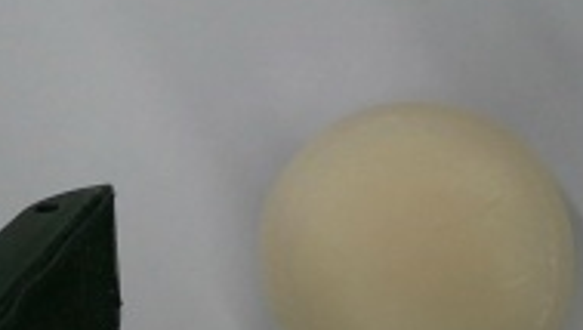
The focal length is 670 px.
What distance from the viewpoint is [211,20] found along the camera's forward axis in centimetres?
17.7

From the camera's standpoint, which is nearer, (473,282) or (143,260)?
(473,282)

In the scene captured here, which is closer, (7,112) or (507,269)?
(507,269)

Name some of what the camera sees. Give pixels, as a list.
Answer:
- round cream soap bar (421, 254)

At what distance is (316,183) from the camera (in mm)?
159

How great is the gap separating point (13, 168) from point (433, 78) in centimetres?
11.0

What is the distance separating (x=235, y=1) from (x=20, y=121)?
0.064 m

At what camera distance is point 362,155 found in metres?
0.158

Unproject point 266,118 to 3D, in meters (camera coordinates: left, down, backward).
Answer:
(0.006, -0.012, -0.173)

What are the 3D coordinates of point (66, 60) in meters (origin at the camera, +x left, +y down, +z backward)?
(0.059, -0.027, -0.177)

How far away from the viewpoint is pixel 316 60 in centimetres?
17.5

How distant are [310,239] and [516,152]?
5.2cm

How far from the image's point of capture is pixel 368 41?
0.575 feet

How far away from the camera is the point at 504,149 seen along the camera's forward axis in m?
0.154

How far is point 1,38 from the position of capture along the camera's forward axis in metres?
0.178

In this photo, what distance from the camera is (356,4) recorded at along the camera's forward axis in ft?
0.580

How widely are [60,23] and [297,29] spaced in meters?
0.063

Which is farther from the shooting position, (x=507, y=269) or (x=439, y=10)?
(x=439, y=10)
